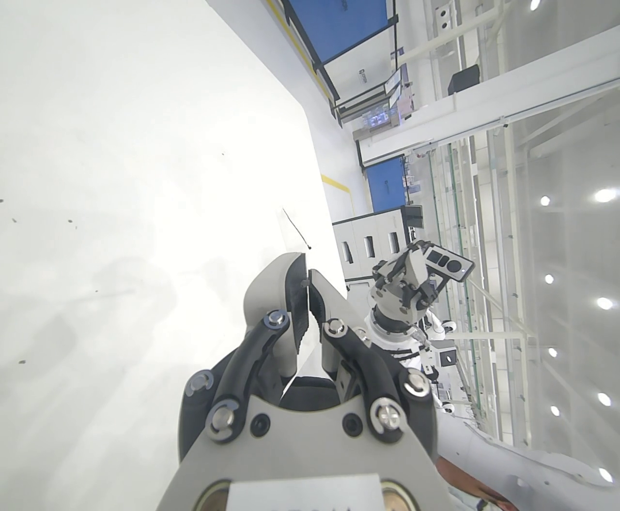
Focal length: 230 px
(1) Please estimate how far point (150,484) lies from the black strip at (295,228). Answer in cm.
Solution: 40.3
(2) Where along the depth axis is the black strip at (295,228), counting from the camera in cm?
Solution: 45.9
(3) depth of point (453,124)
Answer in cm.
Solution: 311.1
